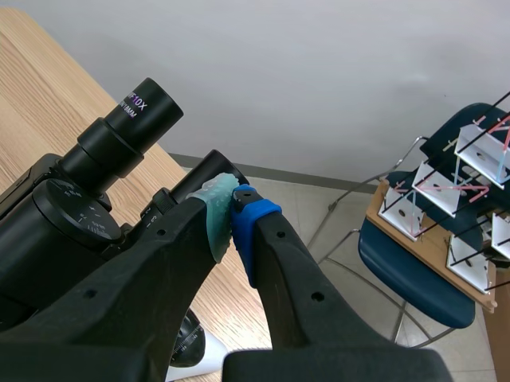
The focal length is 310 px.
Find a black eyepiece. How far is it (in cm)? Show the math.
Location: (112, 145)
Opposite edges: (75, 182), (165, 93)
Span in pixels = √((165 - 75)² + (182 - 93)²) = 127 px
Actual span ≈ 7.7 cm
Distance = focal length · actual span / span in pixels = 310 · 7.7 / 127 = 18.8 cm
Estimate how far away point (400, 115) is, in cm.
127.5
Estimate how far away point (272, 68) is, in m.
1.088
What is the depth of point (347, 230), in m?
1.664
